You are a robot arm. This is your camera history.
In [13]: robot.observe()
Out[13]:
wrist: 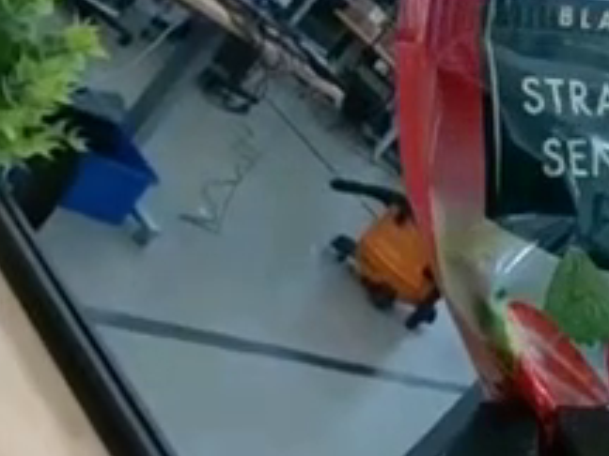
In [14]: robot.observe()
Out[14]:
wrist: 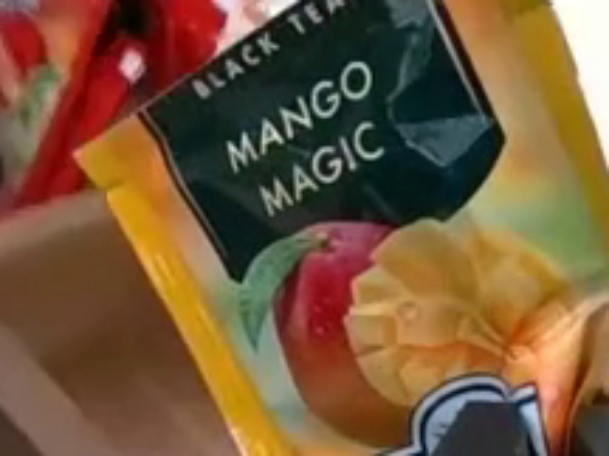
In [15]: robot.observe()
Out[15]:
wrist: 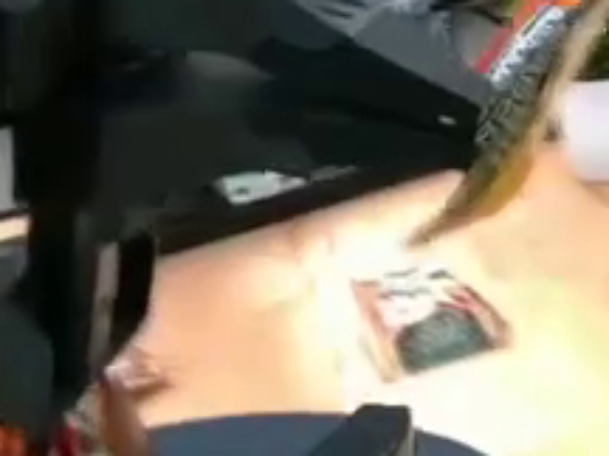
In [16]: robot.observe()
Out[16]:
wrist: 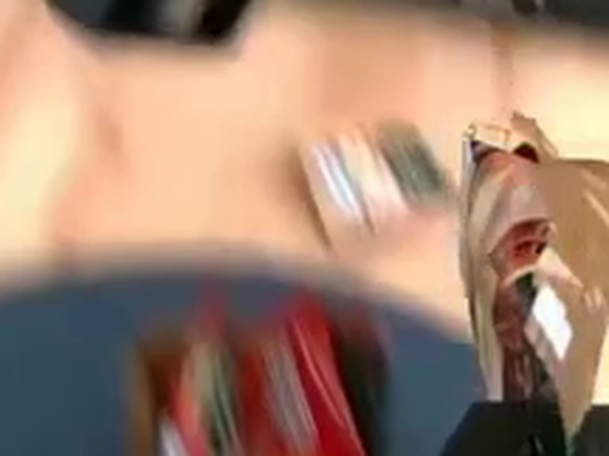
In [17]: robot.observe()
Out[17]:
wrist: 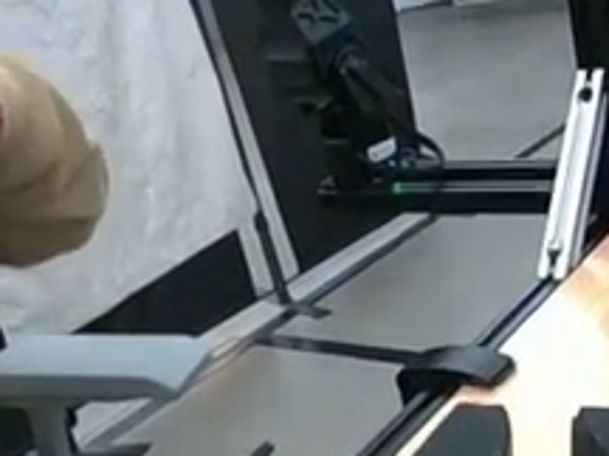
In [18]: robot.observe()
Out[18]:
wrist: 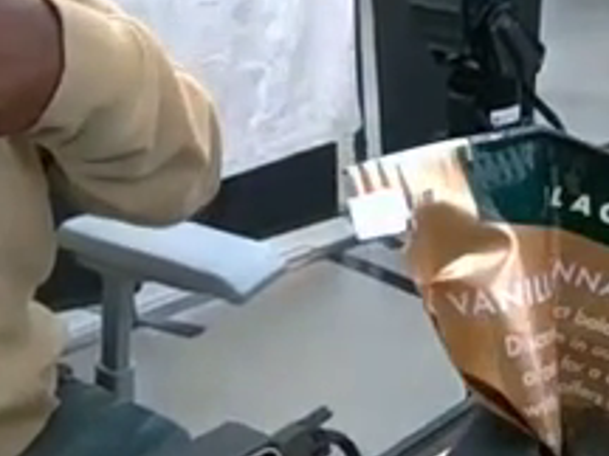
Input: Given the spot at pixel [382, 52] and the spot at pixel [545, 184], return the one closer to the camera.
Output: spot at pixel [545, 184]
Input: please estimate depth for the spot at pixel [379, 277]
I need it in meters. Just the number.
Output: 2.55
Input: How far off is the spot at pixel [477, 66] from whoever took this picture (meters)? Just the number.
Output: 0.73
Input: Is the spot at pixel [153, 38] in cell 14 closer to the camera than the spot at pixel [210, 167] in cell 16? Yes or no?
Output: Yes.
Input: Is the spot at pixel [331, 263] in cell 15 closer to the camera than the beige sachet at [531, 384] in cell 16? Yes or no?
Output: No.
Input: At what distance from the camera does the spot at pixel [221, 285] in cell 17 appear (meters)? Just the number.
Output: 2.76
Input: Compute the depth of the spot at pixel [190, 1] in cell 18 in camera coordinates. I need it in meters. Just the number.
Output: 2.33
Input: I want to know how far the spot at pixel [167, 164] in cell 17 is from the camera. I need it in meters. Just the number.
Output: 2.60
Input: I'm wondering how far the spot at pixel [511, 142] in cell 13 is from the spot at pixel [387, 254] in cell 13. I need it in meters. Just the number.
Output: 3.94
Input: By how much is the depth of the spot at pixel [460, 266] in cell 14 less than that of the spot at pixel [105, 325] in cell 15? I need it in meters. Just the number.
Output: 0.12
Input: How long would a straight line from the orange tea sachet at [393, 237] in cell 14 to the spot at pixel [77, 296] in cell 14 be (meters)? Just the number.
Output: 0.09
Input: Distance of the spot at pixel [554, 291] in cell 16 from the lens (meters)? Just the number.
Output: 0.10
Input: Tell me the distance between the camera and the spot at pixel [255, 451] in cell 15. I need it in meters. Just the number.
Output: 0.39
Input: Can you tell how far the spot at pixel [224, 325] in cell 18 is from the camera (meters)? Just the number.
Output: 2.34
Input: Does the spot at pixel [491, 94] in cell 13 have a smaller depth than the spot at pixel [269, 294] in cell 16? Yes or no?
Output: Yes.
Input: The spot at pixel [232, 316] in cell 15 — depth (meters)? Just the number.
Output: 0.52
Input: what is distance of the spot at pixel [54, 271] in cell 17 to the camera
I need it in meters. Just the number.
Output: 2.34
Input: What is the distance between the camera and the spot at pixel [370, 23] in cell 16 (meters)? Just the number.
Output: 0.52
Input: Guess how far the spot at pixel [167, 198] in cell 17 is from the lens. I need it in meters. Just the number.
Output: 2.60
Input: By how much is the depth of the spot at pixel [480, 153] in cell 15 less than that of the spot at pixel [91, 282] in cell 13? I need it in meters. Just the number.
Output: 2.37
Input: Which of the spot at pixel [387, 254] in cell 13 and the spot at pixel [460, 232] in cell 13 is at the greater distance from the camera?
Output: spot at pixel [387, 254] in cell 13
